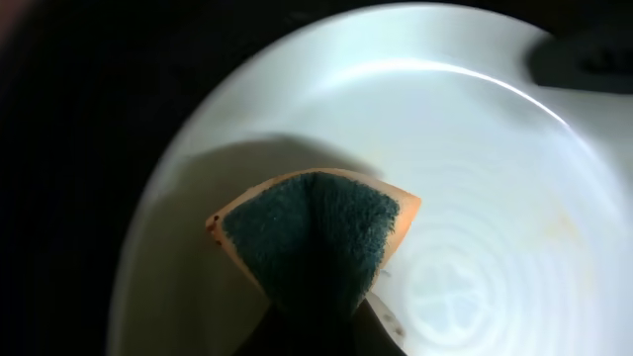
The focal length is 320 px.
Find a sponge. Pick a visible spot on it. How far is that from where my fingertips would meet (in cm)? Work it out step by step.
Where the fingertips would meet: at (315, 292), depth ≈ 9.5 cm
Sponge: at (311, 230), depth ≈ 7.4 cm
Forward = object depth − fingertip depth = 7.4 − 9.5 = -2.1 cm
Right of the fingertips ≈ -0.1 cm
Down from the fingertips ≈ -2.2 cm
Total distance = √(forward² + right² + down²) = √((-2.1)² + (-0.1)² + (-2.2)²) = 3.0 cm
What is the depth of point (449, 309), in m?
0.107
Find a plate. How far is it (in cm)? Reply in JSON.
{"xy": [390, 95], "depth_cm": 11.6}
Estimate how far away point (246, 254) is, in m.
0.073
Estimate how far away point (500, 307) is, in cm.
10.9
